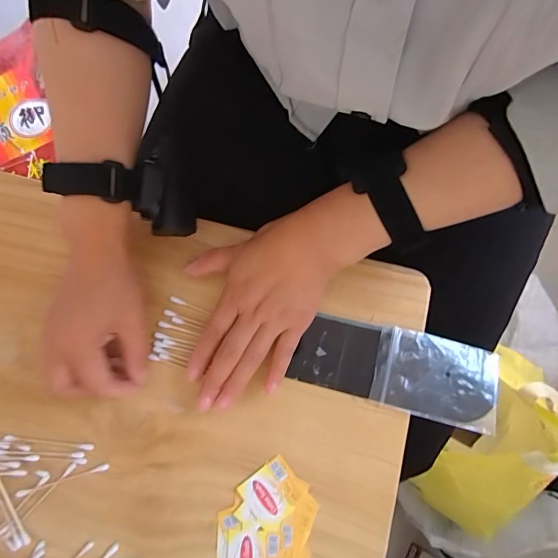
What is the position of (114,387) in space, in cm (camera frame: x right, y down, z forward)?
(-12.5, 8.3, 27.7)

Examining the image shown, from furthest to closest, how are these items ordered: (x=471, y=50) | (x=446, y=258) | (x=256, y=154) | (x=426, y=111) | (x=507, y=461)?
(x=507, y=461) → (x=446, y=258) → (x=256, y=154) → (x=426, y=111) → (x=471, y=50)

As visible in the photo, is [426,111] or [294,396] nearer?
[426,111]

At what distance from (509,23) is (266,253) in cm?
18.2

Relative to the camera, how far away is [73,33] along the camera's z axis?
0.238m

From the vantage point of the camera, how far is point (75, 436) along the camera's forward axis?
0.292m

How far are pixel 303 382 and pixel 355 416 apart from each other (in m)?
0.050

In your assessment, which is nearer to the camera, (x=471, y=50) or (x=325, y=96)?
(x=471, y=50)

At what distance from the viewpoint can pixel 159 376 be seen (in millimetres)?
312

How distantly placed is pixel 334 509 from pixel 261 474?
0.062 meters

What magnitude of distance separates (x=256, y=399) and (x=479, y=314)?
0.231 metres

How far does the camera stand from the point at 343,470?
30.5 cm

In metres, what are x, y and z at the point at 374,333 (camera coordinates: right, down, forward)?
(0.079, 0.048, 0.334)

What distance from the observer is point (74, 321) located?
9.88 inches

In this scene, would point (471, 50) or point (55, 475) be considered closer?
point (471, 50)

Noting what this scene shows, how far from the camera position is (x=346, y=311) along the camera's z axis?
0.338 meters

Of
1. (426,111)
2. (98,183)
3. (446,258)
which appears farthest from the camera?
(446,258)

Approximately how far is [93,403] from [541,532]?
869 millimetres

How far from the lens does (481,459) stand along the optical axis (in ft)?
2.024

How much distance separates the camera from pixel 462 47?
0.621 ft

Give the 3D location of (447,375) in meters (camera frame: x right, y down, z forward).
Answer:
(0.138, 0.082, 0.331)

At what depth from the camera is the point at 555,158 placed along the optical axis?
227 millimetres

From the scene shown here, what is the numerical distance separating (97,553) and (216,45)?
415 millimetres
